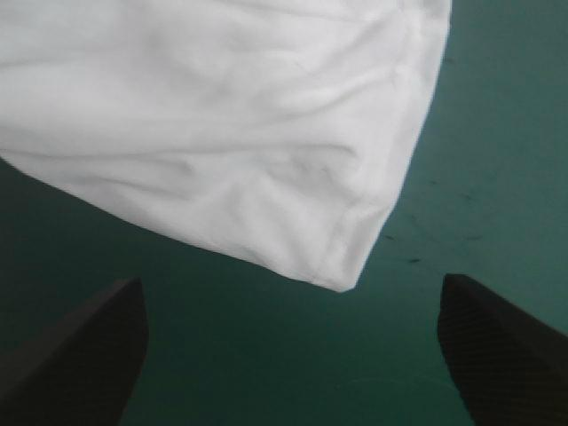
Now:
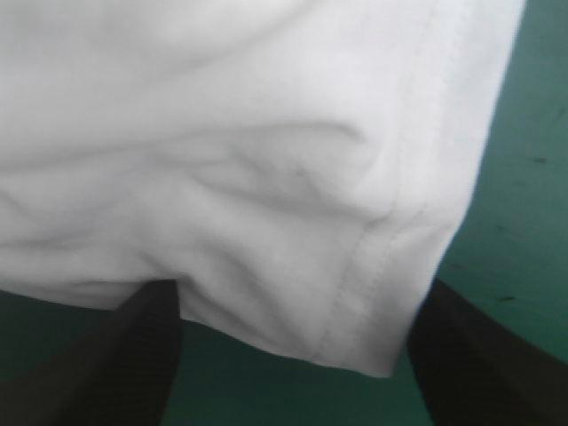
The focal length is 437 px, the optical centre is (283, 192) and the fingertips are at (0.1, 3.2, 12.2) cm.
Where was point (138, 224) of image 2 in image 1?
[233, 193]
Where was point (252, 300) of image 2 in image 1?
[283, 243]
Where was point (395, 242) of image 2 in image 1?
[362, 214]
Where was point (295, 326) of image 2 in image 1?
[306, 258]
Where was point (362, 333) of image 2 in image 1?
[342, 263]
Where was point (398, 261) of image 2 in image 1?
[362, 224]
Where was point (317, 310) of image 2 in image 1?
[318, 250]
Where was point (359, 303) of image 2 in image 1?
[341, 246]
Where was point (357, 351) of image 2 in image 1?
[338, 273]
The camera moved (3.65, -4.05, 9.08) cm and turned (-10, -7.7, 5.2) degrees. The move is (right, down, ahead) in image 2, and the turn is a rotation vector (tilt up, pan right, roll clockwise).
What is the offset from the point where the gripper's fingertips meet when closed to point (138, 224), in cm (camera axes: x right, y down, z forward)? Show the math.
Match in image 1: (233, 193)
Lens distortion: small
Corrected for the turn = (233, 193) rotated by (10, 7.7, -5.2) degrees = (289, 118)
Shift in x = 289 − 138 = 151 px
Pixels from centre = 289 − 283 = 6 px
Depth = (focal length × move right − pixels from centre × move ahead) / shift = (437 × 3.65 − 6 × 9.08) / 151 = (1595.05 − 54.48) / 151 = 1540.57 / 151 = 10.2 cm
Right of the camera = (x − centre x) × depth / focal length = (138 − 283) × 10.2 / 437 = -3.4 cm
Down from the camera = (y − centre y) × depth / focal length = (224 − 192) × 10.2 / 437 = 0.7 cm
From the fingertips = (right, down, depth) − fingertips = (-3.4, 0.7, 10.2) − (0.1, 3.2, 12.2) = (-3.5, -2.5, -2.0) cm
Between the fingers? no
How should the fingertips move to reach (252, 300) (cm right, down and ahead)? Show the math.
Match in image 1: (283, 243)
Lens distortion: small
Corrected for the turn = (283, 243) rotated by (10, 7.7, -5.2) degrees = (343, 164)
Shift in y = 164 − 300 = -136 px
Pixels from centre = 164 − 192 = -28 px
Depth = (focal length × move down − pixels from centre × move ahead) / shift = (437 × (-4.05) − (-28) × 9.08) / (-136) = (-1769.85 − (-254.24)) / (-136) = -1515.61 / (-136) = 11.1 cm
Right of the camera = (x − centre x) × depth / focal length = (252 − 283) × 11.1 / 437 = -0.8 cm
Down from the camera = (y − centre y) × depth / focal length = (300 − 192) × 11.1 / 437 = 2.7 cm
From the fingertips = (right, down, depth) − fingertips = (-0.8, 2.7, 11.1) − (0.1, 3.2, 12.2) = (-0.9, -0.5, -1.1) cm
Between the fingers? yes
